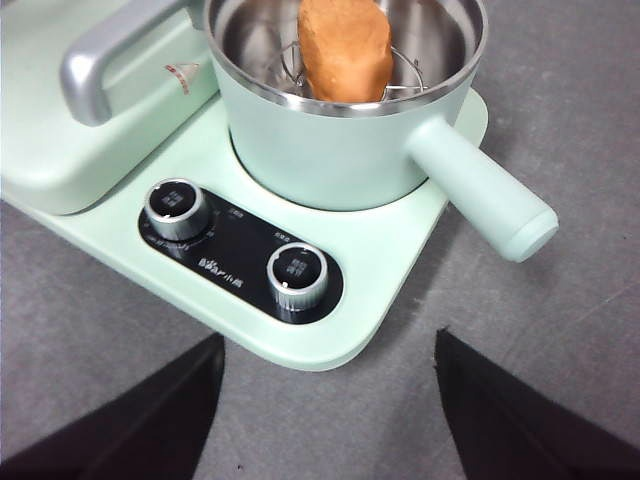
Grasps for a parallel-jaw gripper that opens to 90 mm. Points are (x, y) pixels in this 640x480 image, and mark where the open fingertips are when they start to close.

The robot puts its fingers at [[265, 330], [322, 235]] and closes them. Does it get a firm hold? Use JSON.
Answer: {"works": false, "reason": "blocked"}

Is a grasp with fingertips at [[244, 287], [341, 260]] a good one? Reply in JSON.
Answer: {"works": true}

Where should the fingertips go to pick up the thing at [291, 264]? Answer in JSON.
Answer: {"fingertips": [[249, 283], [345, 279]]}

